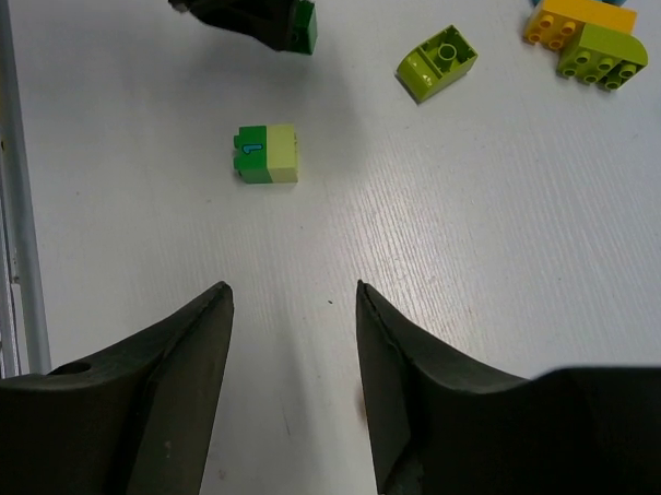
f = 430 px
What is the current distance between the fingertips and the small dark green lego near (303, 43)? 222 millimeters
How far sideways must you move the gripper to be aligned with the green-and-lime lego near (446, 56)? 106 millimeters right
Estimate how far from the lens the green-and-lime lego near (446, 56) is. 319 millimeters
